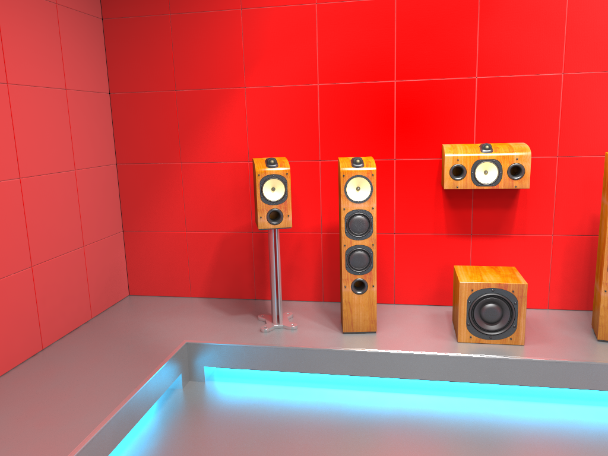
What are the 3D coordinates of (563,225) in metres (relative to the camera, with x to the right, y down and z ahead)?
(1.65, -0.02, 3.35)

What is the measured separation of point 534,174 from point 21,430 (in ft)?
10.2

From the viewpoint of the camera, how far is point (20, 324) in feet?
9.47

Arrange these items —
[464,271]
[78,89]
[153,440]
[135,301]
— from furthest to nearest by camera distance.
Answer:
1. [135,301]
2. [78,89]
3. [464,271]
4. [153,440]

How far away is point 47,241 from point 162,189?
0.93 m

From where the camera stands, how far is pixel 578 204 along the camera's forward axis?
331 centimetres

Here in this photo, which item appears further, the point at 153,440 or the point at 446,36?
the point at 446,36

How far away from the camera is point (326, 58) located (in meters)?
3.42

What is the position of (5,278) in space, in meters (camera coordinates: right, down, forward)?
(-1.57, 0.27, 2.78)

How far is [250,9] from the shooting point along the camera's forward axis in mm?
3446

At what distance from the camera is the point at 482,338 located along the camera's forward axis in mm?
2966

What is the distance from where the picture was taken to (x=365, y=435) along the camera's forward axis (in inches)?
101

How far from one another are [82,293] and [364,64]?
7.74 ft

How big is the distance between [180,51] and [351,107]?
123cm

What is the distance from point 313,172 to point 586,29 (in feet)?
6.08

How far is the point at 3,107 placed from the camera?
275cm

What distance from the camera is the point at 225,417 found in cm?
276

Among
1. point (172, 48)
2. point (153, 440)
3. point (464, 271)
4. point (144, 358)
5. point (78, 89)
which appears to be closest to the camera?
point (153, 440)

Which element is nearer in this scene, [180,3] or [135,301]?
[180,3]

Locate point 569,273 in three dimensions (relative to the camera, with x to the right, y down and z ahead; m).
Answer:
(1.71, 0.29, 3.40)

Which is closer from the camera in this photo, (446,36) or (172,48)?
(446,36)

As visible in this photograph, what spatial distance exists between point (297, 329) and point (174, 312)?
0.93m

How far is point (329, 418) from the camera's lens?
2723mm
